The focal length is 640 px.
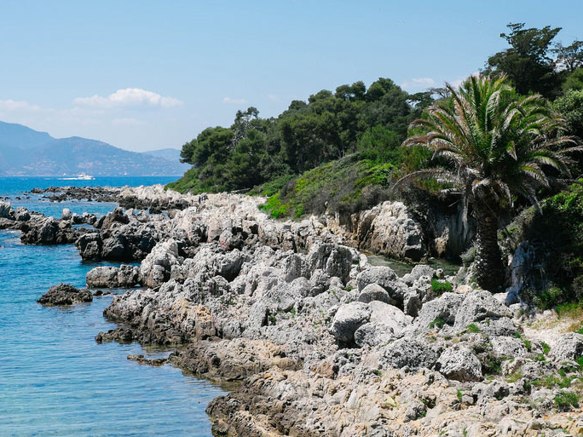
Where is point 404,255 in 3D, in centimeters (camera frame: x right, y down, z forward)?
(694, 231, 3981)

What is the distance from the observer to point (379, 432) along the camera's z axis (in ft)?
45.8

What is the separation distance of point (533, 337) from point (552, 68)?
44071 millimetres

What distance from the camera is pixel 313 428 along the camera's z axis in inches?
599

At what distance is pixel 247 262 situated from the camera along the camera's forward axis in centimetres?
3064

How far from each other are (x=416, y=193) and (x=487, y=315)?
2335 centimetres

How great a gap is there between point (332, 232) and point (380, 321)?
95.1 feet

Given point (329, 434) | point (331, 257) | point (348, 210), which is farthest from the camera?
point (348, 210)

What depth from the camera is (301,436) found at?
15174mm

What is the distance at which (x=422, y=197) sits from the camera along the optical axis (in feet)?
137

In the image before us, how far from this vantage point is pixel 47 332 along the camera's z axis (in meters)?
27.6

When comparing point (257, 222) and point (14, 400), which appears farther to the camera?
point (257, 222)

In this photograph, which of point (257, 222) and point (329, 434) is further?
point (257, 222)

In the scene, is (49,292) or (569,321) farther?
(49,292)

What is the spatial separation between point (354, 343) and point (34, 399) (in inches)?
392

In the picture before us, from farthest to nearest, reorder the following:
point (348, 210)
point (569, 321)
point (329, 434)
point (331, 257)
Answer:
point (348, 210) > point (331, 257) > point (569, 321) > point (329, 434)

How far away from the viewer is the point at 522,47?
55862 mm

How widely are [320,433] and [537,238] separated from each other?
11143mm

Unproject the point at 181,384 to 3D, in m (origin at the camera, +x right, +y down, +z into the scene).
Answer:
(-3.45, 5.24, 20.23)

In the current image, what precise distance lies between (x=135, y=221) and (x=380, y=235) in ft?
100

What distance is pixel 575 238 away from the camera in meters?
20.6

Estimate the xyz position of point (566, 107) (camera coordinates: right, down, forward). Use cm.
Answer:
(1254, -506, 2973)

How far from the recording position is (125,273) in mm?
37050
